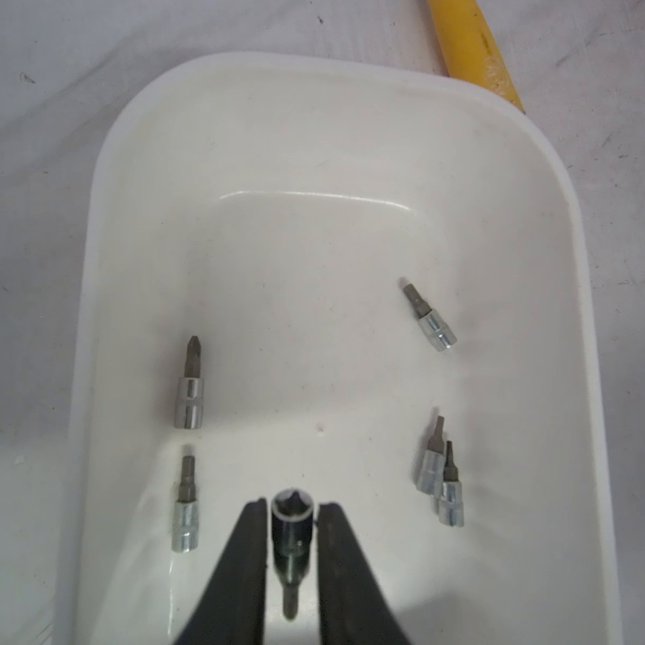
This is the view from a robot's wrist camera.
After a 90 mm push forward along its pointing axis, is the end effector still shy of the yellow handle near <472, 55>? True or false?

true

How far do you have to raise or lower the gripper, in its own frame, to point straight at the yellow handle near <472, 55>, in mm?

up 117

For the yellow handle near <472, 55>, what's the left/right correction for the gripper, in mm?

right 90

